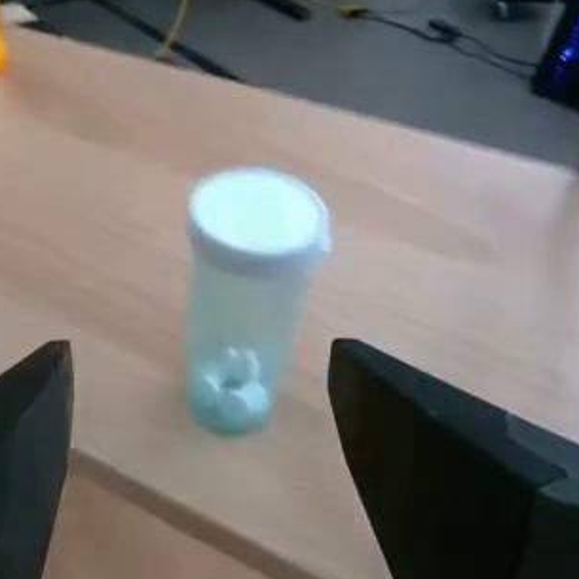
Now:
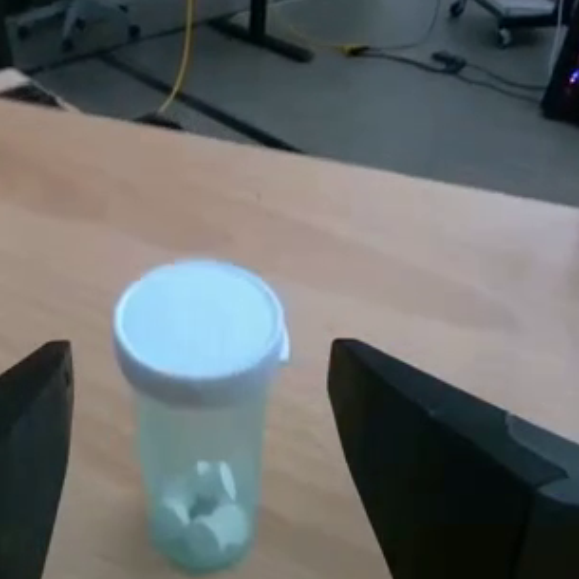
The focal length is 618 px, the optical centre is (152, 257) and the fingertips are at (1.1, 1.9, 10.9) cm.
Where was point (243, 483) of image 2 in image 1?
[268, 366]
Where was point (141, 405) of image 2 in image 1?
[201, 279]
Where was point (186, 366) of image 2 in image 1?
[247, 241]
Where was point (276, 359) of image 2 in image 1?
[319, 248]
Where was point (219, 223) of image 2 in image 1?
[236, 156]
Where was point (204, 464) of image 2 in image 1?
[233, 350]
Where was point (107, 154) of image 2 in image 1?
[136, 90]
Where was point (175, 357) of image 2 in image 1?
[237, 234]
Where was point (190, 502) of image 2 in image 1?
[223, 377]
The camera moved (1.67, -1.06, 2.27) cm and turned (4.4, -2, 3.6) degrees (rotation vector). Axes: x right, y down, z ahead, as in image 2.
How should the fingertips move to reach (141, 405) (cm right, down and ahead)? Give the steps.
Match in image 1: (201, 279)
Lens distortion: small
Without the rotation = (201, 279) rotated by (-4.4, 2, -3.6) degrees = (226, 323)
Shift in x = 226 - 141 = 85 px
Pixels from centre = 226 - 152 = 74 px
Depth = (focal length * move right - pixels from centre * move ahead) / shift = (618 * 1.67 - 74 * 2.27) / 85 = (1032.06 - 167.98) / 85 = 864.08 / 85 = 10.2 cm
Right of the camera = (x - centre x) * depth / focal length = (141 - 152) * 10.2 / 618 = -0.2 cm
Down from the camera = (y - centre y) * depth / focal length = (405 - 257) * 10.2 / 618 = 2.4 cm
From the fingertips = (right, down, depth) - fingertips = (-0.2, 2.4, 10.2) - (1.1, 1.9, 10.9) = (-1.3, 0.5, -0.7) cm
Would closing now pinch that exact spot? yes
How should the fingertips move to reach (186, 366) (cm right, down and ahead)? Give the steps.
Match in image 1: (247, 241)
Lens distortion: small
Without the rotation = (247, 241) rotated by (-4.4, 2, -3.6) degrees = (270, 282)
Shift in x = 270 - 186 = 84 px
Pixels from centre = 270 - 152 = 118 px
Depth = (focal length * move right - pixels from centre * move ahead) / shift = (618 * 1.67 - 118 * 2.27) / 84 = (1032.06 - 267.86) / 84 = 764.2 / 84 = 9.1 cm
Right of the camera = (x - centre x) * depth / focal length = (186 - 152) * 9.1 / 618 = 0.5 cm
Down from the camera = (y - centre y) * depth / focal length = (366 - 257) * 9.1 / 618 = 1.6 cm
From the fingertips = (right, down, depth) - fingertips = (0.5, 1.6, 9.1) - (1.1, 1.9, 10.9) = (-0.6, -0.3, -1.8) cm
Would closing now pinch that exact spot? yes
